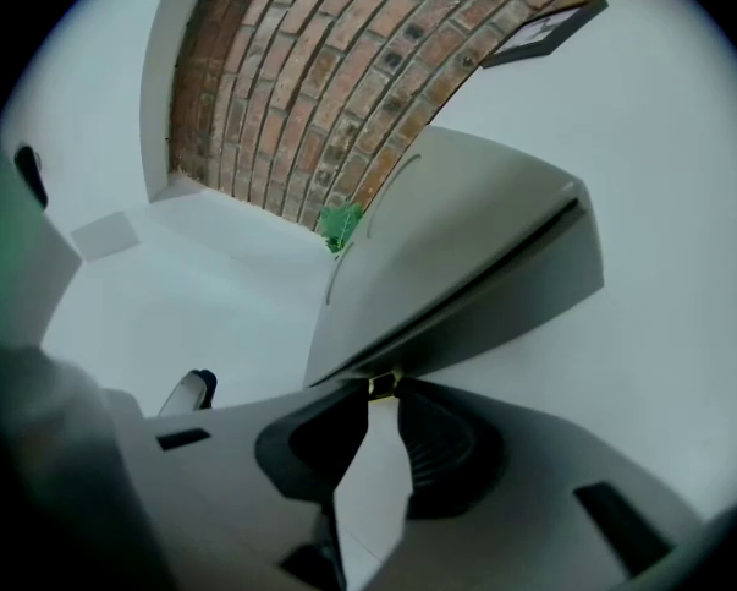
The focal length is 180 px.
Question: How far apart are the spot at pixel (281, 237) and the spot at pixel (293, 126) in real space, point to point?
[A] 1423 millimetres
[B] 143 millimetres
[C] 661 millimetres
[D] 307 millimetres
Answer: [D] 307 millimetres

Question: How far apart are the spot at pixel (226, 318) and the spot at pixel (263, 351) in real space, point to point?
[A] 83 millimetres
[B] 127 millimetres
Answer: [B] 127 millimetres

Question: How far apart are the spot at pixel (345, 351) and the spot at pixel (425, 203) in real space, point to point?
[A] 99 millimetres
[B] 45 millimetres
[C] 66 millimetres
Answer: [A] 99 millimetres

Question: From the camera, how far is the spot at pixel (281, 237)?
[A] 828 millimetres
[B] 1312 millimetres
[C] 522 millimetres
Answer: [C] 522 millimetres

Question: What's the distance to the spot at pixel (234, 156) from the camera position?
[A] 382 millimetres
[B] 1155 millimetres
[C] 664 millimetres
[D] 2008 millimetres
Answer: [A] 382 millimetres

